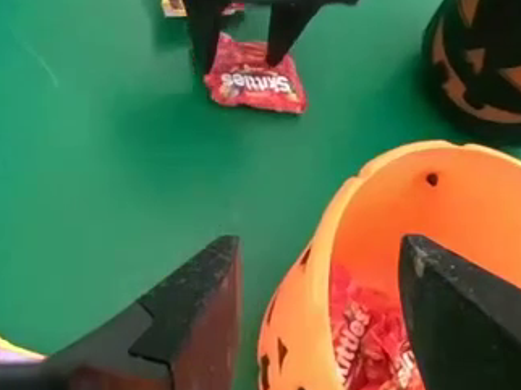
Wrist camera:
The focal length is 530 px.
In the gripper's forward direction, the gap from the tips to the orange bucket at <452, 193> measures 157 mm.
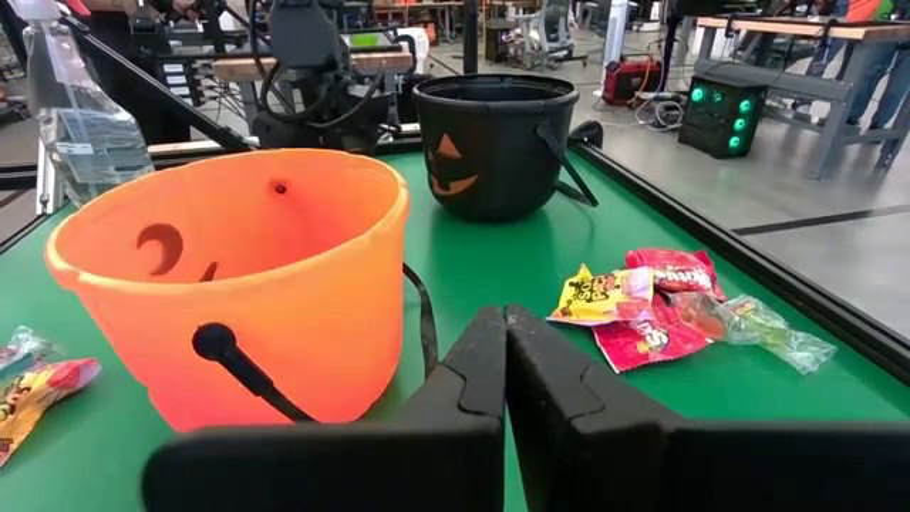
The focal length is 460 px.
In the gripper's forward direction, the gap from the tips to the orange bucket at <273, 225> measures 229 mm.
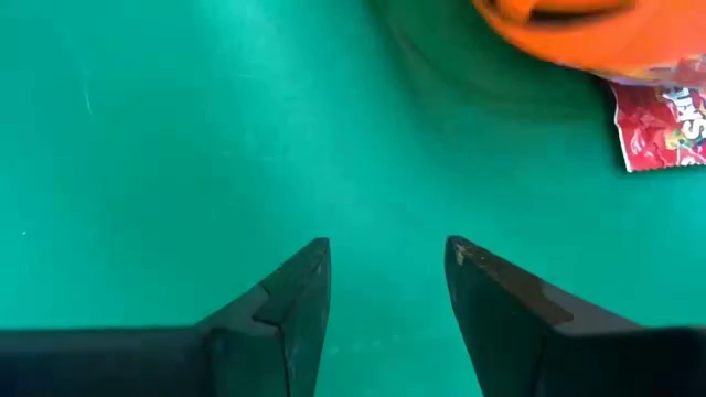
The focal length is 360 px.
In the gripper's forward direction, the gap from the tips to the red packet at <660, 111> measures 99 mm.
